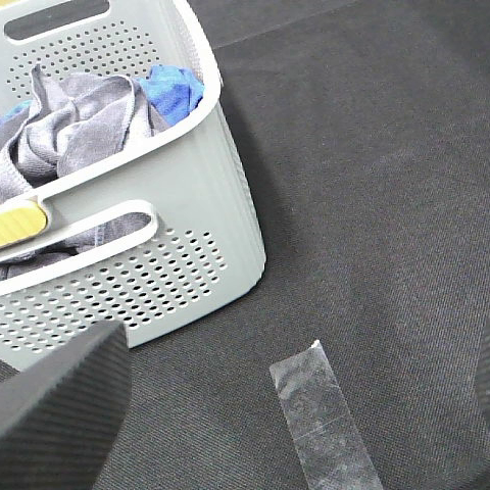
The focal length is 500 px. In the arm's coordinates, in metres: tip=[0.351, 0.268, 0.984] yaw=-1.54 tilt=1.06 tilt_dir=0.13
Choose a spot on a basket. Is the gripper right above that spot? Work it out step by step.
Basket: at (199, 218)
Going straight down, the gripper lands: below the picture
Error right in the picture ~ -0.096 m
Error up in the picture ~ 0.172 m
Picture right, in the arm's axes = (cos(yaw), sin(yaw)) = (cos(-1.54), sin(-1.54)) = (0.031, -1.000)
Picture up, in the arm's axes = (-sin(yaw), cos(yaw)) = (1.000, 0.031)
Move = error right * picture right + error up * picture up = -0.096 * (0.031, -1.000) + 0.172 * (1.000, 0.031) = (0.169, 0.101) m
Target = tip + move = (0.351, 0.268) + (0.169, 0.101) = (0.520, 0.369) m
Distance to move = sqrt(0.169**2 + 0.101**2) = 0.197 m
Lined up (within 0.02 m)? 0.197 >= 0.02, so no
